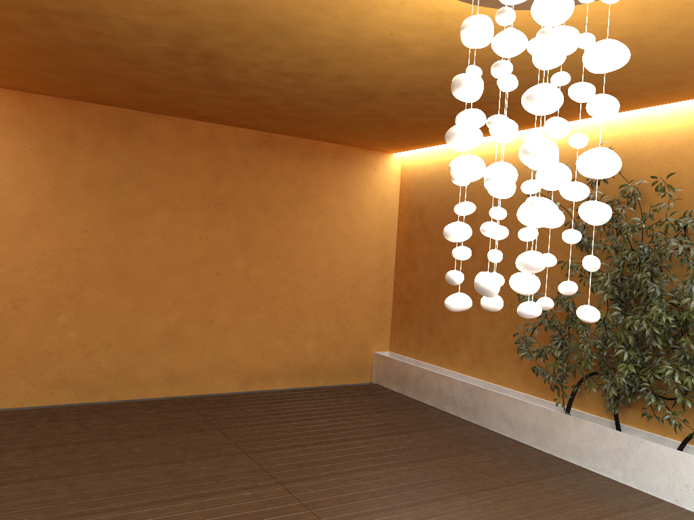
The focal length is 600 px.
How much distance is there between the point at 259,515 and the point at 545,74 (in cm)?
348

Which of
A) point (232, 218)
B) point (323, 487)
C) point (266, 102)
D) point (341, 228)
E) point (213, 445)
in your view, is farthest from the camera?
point (341, 228)

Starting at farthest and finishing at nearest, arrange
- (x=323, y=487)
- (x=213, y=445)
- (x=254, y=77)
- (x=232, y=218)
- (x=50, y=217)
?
(x=232, y=218), (x=50, y=217), (x=213, y=445), (x=254, y=77), (x=323, y=487)

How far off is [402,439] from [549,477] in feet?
4.32

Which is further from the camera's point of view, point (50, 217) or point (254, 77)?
point (50, 217)

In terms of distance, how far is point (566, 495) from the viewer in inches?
173

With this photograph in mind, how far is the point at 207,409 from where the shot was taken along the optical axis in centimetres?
604

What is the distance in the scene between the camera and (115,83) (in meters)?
5.13

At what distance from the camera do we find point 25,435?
4967mm

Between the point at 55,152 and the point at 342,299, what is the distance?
11.8ft

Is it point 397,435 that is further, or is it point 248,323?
point 248,323

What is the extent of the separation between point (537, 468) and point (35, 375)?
4696 millimetres

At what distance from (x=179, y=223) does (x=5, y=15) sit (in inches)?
119

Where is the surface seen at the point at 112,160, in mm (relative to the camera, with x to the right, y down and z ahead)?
(-2370, -1005, 6083)

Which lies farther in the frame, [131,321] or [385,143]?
[385,143]

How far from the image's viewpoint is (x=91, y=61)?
14.8ft

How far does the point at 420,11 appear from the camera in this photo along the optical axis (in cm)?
320

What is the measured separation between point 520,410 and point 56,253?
4708mm

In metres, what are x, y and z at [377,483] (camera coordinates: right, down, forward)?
(0.23, 1.64, 4.41)

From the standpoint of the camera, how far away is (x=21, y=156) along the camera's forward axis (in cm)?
567

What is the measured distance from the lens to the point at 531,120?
550 cm

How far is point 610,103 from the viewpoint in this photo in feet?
7.17

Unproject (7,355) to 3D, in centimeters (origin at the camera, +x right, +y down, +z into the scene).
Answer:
(-322, 91, 569)
